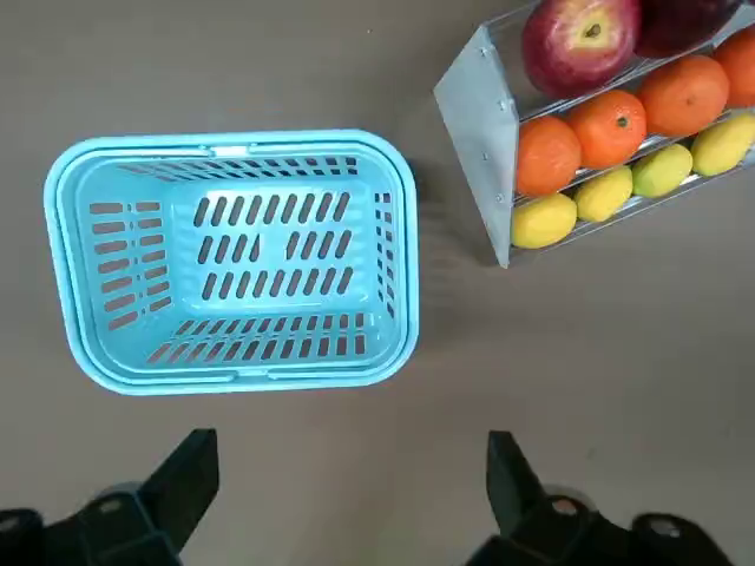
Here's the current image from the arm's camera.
To line the gripper up with the basket at (407, 254), it should move 3 centimeters to the right and 5 centimeters up.
The TCP must translate sideways to align with the white stand at (477, 153), by 11 centimeters to the right.
The forward offset of the white stand at (477, 153) from the gripper's fingertips along the approach axis is 36 centimeters.
The range from the camera to the basket at (407, 254) is 42 centimeters.
